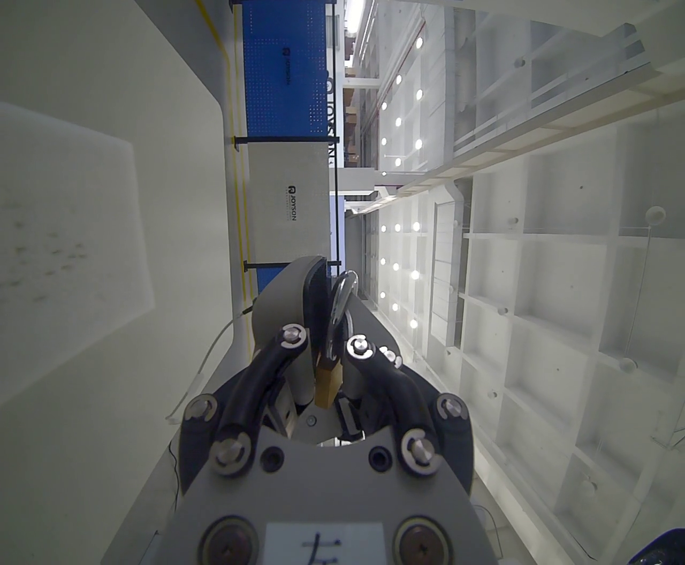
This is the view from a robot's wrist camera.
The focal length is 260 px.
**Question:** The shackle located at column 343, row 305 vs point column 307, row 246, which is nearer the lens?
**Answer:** The shackle located at column 343, row 305 is closer to the camera.

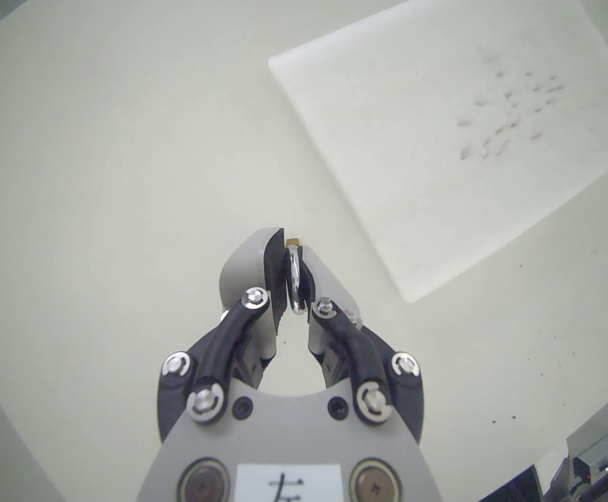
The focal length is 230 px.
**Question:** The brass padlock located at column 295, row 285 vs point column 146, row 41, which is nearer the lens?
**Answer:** The brass padlock located at column 295, row 285 is closer to the camera.

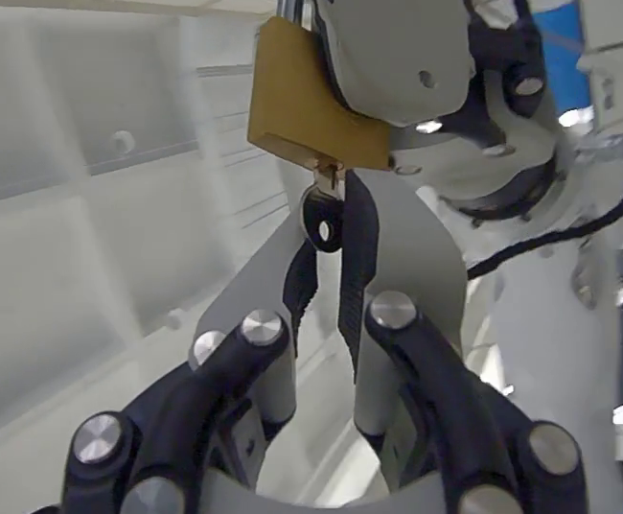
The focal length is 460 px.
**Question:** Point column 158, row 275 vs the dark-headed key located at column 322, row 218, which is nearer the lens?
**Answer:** The dark-headed key located at column 322, row 218 is closer to the camera.

